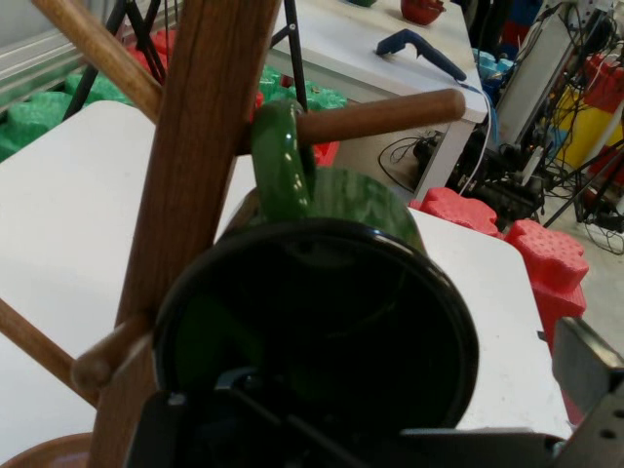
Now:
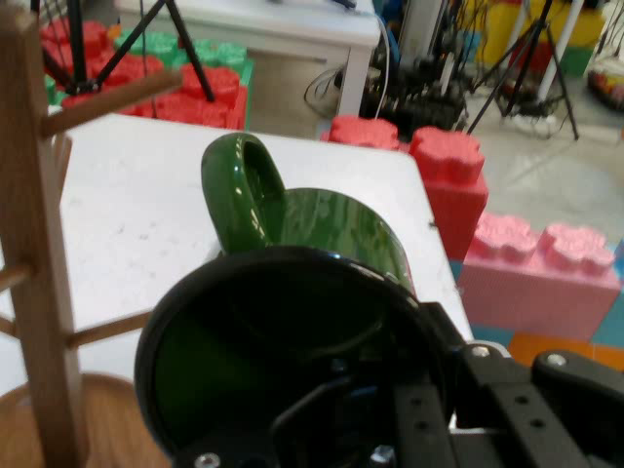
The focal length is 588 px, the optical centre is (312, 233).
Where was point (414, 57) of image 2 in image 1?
[501, 142]
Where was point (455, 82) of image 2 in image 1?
[538, 177]
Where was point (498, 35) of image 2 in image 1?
[584, 138]
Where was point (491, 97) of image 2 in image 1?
[571, 200]
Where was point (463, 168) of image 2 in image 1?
[564, 272]
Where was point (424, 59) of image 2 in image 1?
[511, 147]
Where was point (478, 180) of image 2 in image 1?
[576, 290]
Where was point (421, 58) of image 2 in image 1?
[508, 145]
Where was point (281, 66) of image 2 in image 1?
hidden
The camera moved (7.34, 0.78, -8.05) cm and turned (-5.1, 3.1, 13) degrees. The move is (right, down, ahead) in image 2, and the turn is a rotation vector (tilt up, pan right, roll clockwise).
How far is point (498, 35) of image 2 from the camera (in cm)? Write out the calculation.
Match in image 1: (584, 138)
Lens distortion: small
With the camera's turn undone = (584, 138) rotated by (5.1, -3.1, -13) degrees = (518, 31)
Disparity in x = 518 − 498 = 20 px
Pixels from centre = 518 − 312 = 206 px
Depth = (focal length × move right − pixels from centre × move ahead) / disparity = (588 × 7.34 − 206 × (-8.05)) / 20 = (4315.92 − (-1658.3)) / 20 = 5974.22 / 20 = 298.7 cm
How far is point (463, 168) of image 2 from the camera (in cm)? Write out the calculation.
Match in image 1: (564, 272)
Lens distortion: small
With the camera's turn undone = (564, 272) rotated by (5.1, -3.1, -13) degrees = (524, 167)
Disparity in x = 524 − 463 = 61 px
Pixels from centre = 524 − 312 = 212 px
Depth = (focal length × move right − pixels from centre × move ahead) / disparity = (588 × 7.34 − 212 × (-8.05)) / 61 = (4315.92 − (-1706.6)) / 61 = 6022.52 / 61 = 98.7 cm
